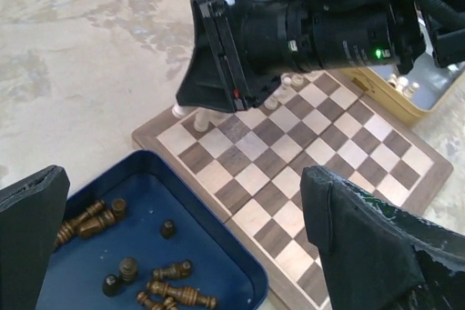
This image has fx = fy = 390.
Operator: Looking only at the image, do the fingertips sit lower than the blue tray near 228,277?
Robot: No.
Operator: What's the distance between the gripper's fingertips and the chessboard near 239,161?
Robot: About 30.0 cm.
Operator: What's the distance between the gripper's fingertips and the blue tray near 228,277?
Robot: About 28.2 cm.
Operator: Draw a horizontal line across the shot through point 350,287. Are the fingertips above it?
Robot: Yes.
